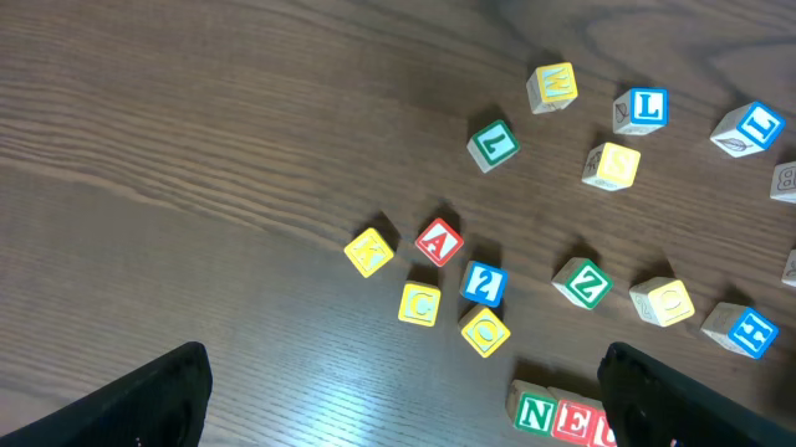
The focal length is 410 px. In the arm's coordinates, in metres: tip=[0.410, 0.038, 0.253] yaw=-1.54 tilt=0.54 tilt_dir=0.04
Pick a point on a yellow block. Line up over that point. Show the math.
Yellow block: at (421, 298)
Going straight down, the gripper lands at: (400, 288)
Error right in the picture ≈ 0.017 m
Error up in the picture ≈ -0.007 m
Picture right, in the arm's axes = (cos(yaw), sin(yaw)) = (cos(-1.54), sin(-1.54)) = (0.031, -1.000)
Picture up, in the arm's axes = (-sin(yaw), cos(yaw)) = (1.000, 0.031)
Move = error right * picture right + error up * picture up = 0.017 * (0.031, -1.000) + (-0.007) * (1.000, 0.031) = (-0.006, -0.017) m
Target = tip + move = (0.410, 0.038) + (-0.006, -0.017) = (0.404, 0.021) m
Length of the move = sqrt((-0.006)^2 + (-0.017)^2) = 0.018 m
Already lined up (within 0.02 m)? 0.018 < 0.02, so yes
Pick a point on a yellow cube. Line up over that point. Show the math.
Yellow cube: at (368, 252)
Going straight down, the gripper lands at: (400, 288)
Error right in the picture ≈ -0.026 m
Error up in the picture ≈ 0.030 m
Picture right, in the arm's axes = (cos(yaw), sin(yaw)) = (cos(-1.54), sin(-1.54)) = (0.031, -1.000)
Picture up, in the arm's axes = (-sin(yaw), cos(yaw)) = (1.000, 0.031)
Move = error right * picture right + error up * picture up = -0.026 * (0.031, -1.000) + 0.030 * (1.000, 0.031) = (0.029, 0.027) m
Target = tip + move = (0.410, 0.038) + (0.029, 0.027) = (0.439, 0.065) m
Length of the move = sqrt(0.029^2 + 0.027^2) = 0.040 m
Already lined up (within 0.02 m)? 0.040 >= 0.02, so no
